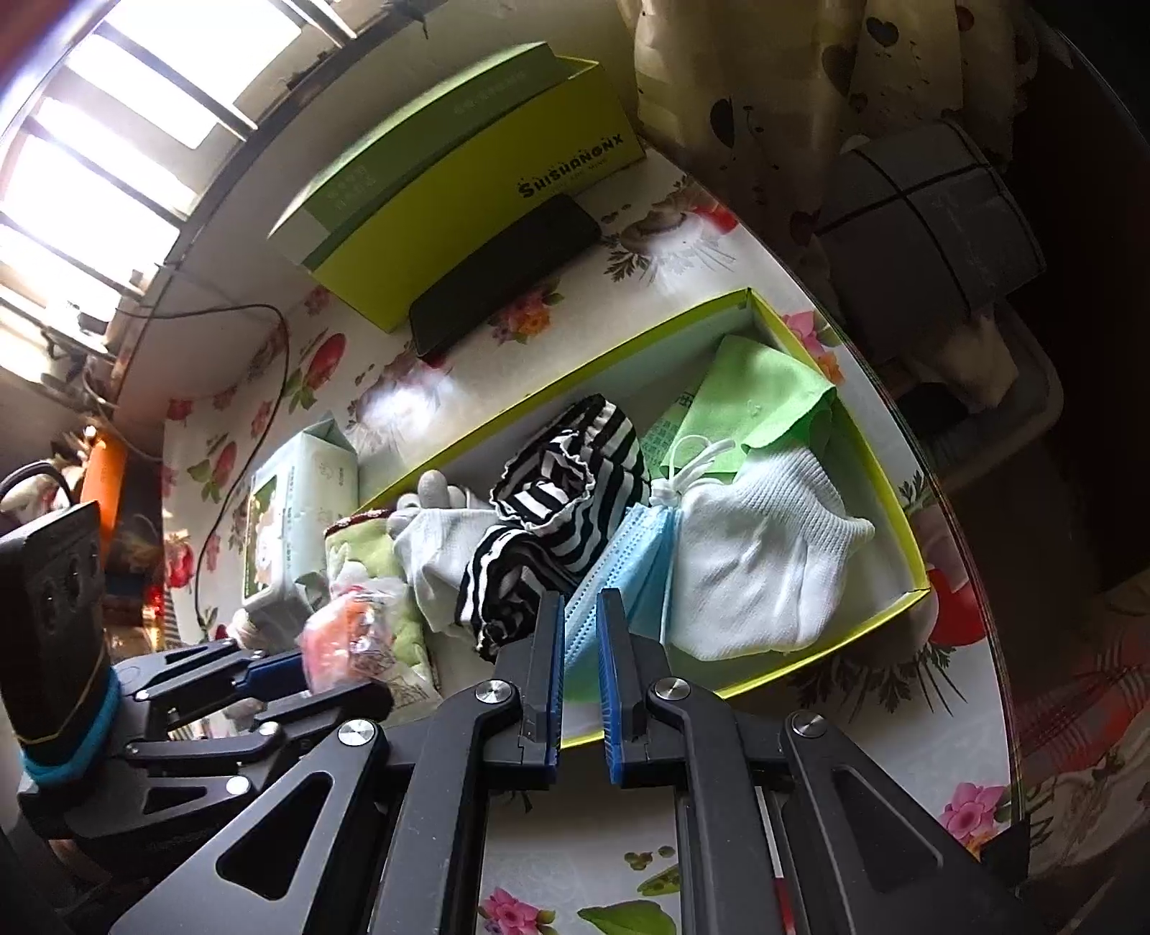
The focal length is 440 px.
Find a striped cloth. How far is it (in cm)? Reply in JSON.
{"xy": [560, 498], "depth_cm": 17.8}
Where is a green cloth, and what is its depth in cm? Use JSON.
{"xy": [756, 394], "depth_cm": 18.9}
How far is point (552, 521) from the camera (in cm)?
16.0
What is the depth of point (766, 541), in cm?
14.5
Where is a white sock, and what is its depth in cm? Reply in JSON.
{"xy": [764, 546], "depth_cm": 14.6}
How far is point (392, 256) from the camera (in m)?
0.29
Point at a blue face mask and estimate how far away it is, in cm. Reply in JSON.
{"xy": [637, 557], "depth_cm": 15.5}
